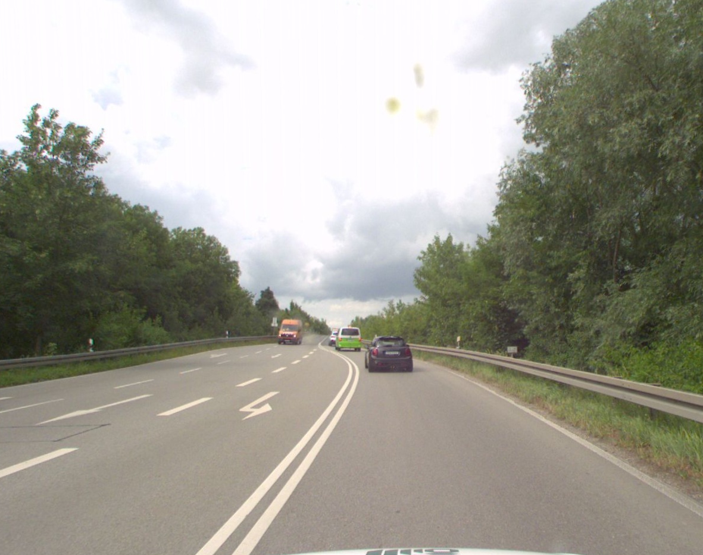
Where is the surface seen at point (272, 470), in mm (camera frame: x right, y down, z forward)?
(-845, 2104, 6289)

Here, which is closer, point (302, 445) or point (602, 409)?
point (302, 445)

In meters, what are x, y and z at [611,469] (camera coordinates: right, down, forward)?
(2.77, 2.01, 5.77)

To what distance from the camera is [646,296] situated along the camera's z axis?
14.0 meters

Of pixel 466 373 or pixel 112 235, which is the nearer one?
pixel 466 373

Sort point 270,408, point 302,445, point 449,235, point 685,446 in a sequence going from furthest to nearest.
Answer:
point 449,235 → point 270,408 → point 302,445 → point 685,446

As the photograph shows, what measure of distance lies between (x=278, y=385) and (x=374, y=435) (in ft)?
29.7

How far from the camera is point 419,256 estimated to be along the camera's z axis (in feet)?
139

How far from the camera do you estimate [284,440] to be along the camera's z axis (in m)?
8.08

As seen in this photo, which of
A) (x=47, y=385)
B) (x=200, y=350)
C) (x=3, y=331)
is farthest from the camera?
(x=200, y=350)

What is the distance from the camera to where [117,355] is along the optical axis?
28.9 m

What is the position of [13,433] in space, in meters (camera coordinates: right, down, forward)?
(-5.42, 2.53, 9.71)

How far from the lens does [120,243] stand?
27.2m

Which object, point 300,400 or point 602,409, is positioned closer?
point 602,409

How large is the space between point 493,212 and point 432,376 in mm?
10291

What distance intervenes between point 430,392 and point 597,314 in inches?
307

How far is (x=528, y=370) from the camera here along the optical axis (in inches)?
558

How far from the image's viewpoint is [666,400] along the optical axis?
685cm

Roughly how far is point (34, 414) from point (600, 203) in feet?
58.5

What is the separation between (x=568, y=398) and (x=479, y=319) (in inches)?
795

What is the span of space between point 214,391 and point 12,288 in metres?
15.8

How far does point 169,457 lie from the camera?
7228 millimetres

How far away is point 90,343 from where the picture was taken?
96.3ft
